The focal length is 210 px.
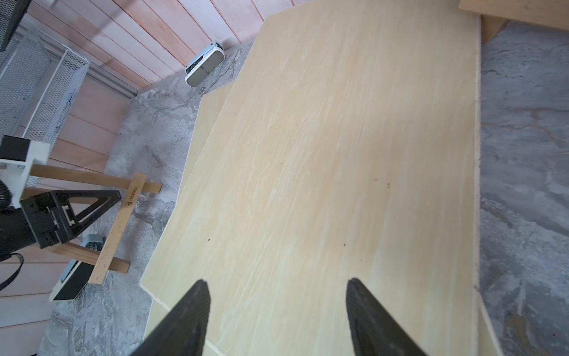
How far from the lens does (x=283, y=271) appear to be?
185 mm

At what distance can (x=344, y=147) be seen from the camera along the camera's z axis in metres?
0.21

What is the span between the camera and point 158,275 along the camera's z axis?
245 millimetres

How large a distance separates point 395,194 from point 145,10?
1.891ft

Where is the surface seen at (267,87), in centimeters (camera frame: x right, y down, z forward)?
(-2.4, -12.0, 29.6)

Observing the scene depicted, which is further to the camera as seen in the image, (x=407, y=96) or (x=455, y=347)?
(x=407, y=96)

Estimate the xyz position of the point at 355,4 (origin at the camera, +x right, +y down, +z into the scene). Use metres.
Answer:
(0.099, -0.224, 0.288)

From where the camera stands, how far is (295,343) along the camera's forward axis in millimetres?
160

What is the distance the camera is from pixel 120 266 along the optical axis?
16.15 inches

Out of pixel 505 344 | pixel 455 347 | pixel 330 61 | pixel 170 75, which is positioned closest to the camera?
pixel 455 347

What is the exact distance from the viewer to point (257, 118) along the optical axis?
278 millimetres

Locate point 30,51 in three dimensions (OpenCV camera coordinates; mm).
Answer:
(-603, -280, 473)

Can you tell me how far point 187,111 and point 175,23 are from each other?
17.5 cm

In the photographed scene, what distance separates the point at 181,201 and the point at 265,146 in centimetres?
13.4

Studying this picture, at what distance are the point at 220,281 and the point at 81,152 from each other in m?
0.68

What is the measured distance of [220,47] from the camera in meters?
0.45

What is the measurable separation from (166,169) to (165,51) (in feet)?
0.96

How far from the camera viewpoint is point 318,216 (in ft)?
0.62

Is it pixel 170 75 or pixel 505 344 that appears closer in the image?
pixel 505 344

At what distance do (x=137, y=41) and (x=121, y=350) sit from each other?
2.012 ft

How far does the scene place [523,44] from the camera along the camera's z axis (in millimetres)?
197

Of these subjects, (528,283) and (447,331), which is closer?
(447,331)

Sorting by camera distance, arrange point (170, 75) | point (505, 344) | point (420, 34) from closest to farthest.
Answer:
1. point (505, 344)
2. point (420, 34)
3. point (170, 75)
